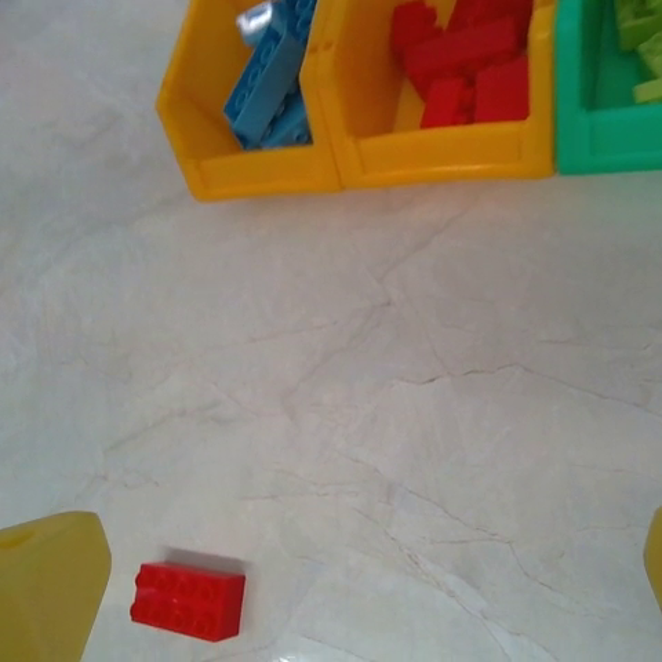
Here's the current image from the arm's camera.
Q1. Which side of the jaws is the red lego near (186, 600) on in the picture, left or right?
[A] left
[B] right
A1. [A] left

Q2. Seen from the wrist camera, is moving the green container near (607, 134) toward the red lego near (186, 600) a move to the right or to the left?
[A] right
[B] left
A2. [B] left

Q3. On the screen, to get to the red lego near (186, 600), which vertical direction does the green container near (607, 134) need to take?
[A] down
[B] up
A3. [A] down

